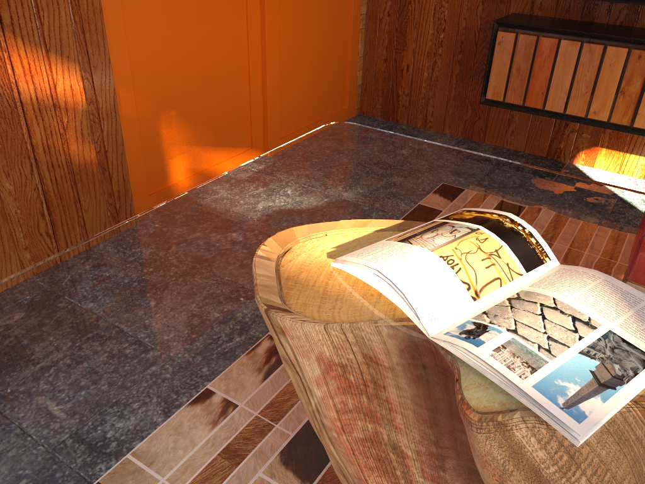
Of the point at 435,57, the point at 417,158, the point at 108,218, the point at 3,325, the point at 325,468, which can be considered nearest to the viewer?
the point at 325,468

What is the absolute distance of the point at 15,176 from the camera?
174cm

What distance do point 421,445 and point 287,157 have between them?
79 centimetres

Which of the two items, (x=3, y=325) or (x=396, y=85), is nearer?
(x=3, y=325)

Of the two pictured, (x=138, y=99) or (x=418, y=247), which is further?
(x=138, y=99)

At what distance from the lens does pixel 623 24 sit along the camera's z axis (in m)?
2.55

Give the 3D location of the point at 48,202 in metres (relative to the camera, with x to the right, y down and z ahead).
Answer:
(-0.91, -0.13, 1.86)

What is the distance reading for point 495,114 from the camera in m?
3.05

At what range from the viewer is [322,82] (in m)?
3.08

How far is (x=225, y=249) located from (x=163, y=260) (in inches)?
3.9

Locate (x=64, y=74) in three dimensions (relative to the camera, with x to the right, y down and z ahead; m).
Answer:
(-0.82, -0.53, 1.77)

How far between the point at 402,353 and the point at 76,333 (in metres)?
0.42

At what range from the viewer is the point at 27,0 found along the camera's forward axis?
5.27ft

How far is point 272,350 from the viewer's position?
0.70 metres

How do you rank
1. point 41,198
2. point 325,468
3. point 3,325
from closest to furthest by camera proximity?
point 325,468 < point 3,325 < point 41,198

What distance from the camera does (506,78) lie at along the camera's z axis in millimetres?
2631

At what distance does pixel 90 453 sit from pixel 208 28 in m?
2.06

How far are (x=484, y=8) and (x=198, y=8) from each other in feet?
4.87

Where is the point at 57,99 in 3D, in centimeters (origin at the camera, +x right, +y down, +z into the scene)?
(-84, -45, 178)

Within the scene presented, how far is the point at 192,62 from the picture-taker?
2280mm

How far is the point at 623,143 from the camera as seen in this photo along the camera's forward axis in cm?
276

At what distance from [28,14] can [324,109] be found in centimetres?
179
